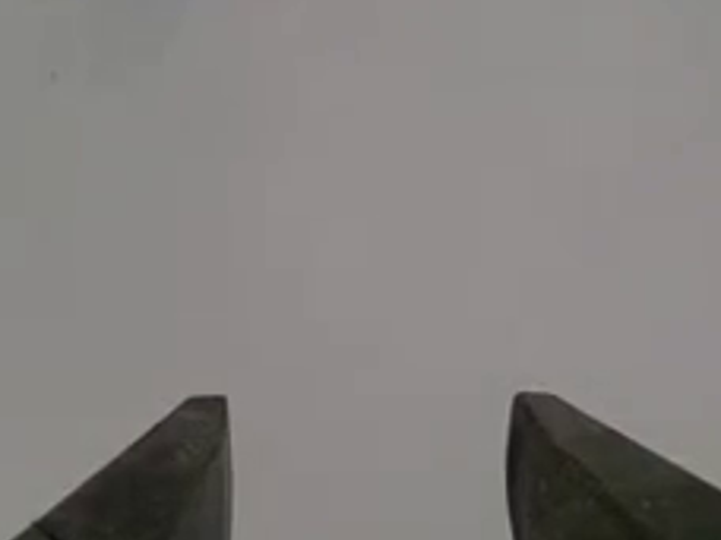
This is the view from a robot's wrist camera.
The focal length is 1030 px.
Q1. how far is point [406, 317] from point [482, 83] in real life
A) 6.7 cm B) 3.5 cm
A1. A

Q2. is point [33, 96] further away than 20 cm from cam
A) No B) Yes
A2. B

Q3. Which is closest to the camera between point [681, 348] and point [482, 83]?
A) point [681, 348] B) point [482, 83]
A3. A

Q4. What's the 3D distance point [675, 402] to point [577, 241]?
A) 13.4 cm B) 23.6 cm C) 7.6 cm D) 4.3 cm
A4. D

Q5. How far is point [675, 402] from where the picture was taken?
A) 11.1 cm B) 43.1 cm C) 5.6 cm D) 21.9 cm
A5. D

Q6. Work out how far point [577, 241] is from the camera's viewpoint.
A) 24.0 cm B) 14.5 cm
A6. A

